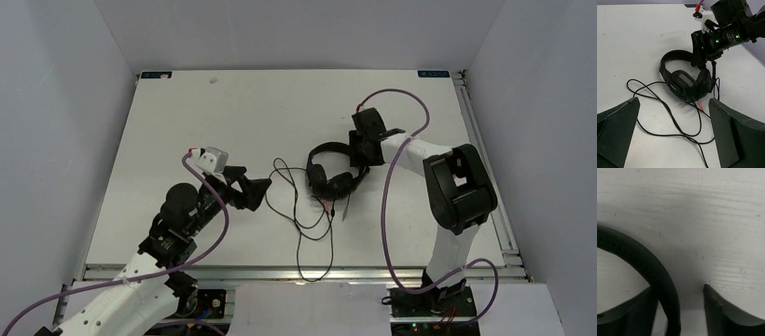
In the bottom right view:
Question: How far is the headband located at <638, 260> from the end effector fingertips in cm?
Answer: I estimate 4.8 centimeters.

